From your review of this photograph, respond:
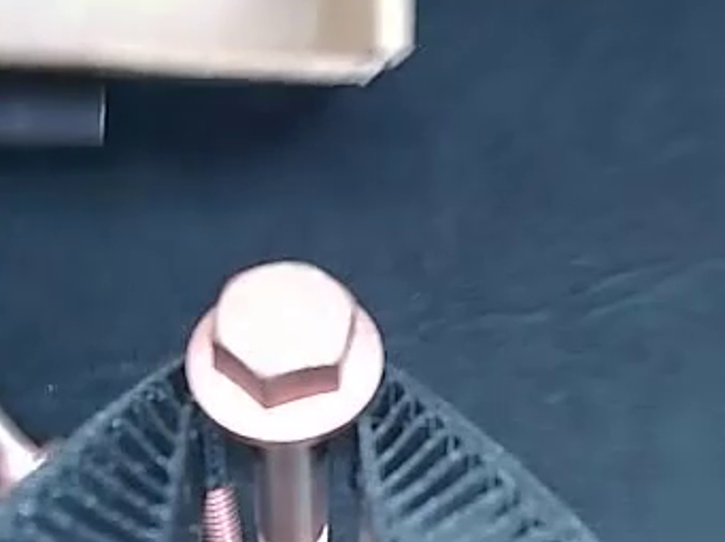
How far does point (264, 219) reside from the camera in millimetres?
212

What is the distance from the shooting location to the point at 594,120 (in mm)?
228

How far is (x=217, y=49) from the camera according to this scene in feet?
0.665

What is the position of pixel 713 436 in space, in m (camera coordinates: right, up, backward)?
(0.088, -0.042, -0.245)

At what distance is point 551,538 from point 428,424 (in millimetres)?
22

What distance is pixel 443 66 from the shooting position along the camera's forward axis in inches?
8.56

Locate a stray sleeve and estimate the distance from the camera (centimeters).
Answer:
(15, 113), 19.3 centimeters

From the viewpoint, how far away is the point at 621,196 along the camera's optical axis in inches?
9.12

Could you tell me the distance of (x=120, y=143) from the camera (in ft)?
0.663

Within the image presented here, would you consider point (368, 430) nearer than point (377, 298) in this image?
Yes

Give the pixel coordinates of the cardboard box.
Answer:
(130, 58)

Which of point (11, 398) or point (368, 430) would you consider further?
point (11, 398)

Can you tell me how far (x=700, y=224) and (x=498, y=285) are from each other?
0.054m

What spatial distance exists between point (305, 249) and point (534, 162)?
0.190 feet

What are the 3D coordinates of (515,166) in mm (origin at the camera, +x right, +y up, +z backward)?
(36, 24, -224)

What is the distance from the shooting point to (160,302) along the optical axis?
208mm

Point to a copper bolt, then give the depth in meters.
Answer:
[283,379], 0.110 meters

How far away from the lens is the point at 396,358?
22.2cm

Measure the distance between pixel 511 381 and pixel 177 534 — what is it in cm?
14.3
